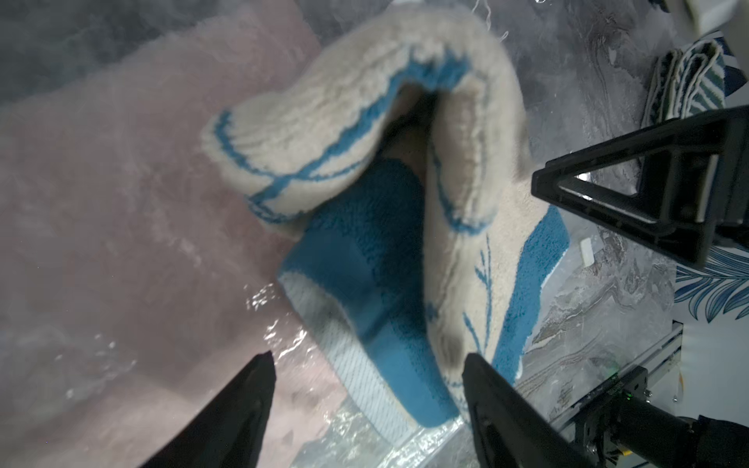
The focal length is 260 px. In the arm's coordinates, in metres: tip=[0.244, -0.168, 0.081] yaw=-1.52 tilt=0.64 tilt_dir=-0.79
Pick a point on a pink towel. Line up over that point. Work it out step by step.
Pink towel: at (122, 202)
Spot straight below the gripper: (313, 306)
Error right in the image: about -0.084 m
Error up in the image: about 0.058 m
Image right, in the arm's axes = (cos(yaw), sin(yaw)) = (cos(-1.52), sin(-1.52)) = (0.051, -0.999)
Image up, in the arm's axes = (-sin(yaw), cos(yaw)) = (0.999, 0.051)
Move = error right * image right + error up * image up = -0.084 * (0.051, -0.999) + 0.058 * (0.999, 0.051) = (0.054, 0.087) m
Target = tip + move = (0.244, -0.168) + (0.054, 0.087) = (0.298, -0.081) m
Distance to move = sqrt(0.054^2 + 0.087^2) = 0.102 m
Lined up already (within 0.02 m)? 0.102 >= 0.02, so no
